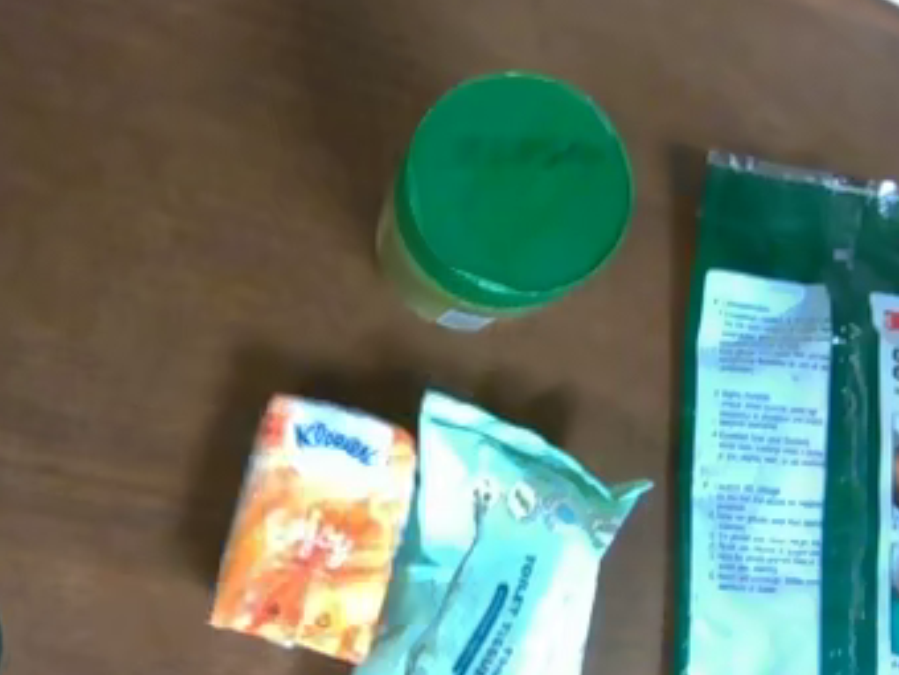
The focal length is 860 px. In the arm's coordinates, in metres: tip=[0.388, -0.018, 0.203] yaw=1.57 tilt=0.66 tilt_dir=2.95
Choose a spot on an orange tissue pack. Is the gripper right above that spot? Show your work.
Orange tissue pack: at (329, 485)
Going straight down, the gripper lands at: (340, 512)
Error right in the picture ≈ -0.004 m
Error up in the picture ≈ 0.009 m
Picture right, in the arm's axes = (cos(yaw), sin(yaw)) = (cos(1.57), sin(1.57)) = (0.001, 1.000)
Picture up, in the arm's axes = (-sin(yaw), cos(yaw)) = (-1.000, 0.001)
Move = error right * picture right + error up * picture up = -0.004 * (0.001, 1.000) + 0.009 * (-1.000, 0.001) = (-0.009, -0.004) m
New position = tip + move = (0.388, -0.018) + (-0.009, -0.004) = (0.379, -0.022) m
Length of the move = sqrt((-0.009)^2 + (-0.004)^2) = 0.010 m
Lined up (within 0.02 m)? 0.010 < 0.02, so yes
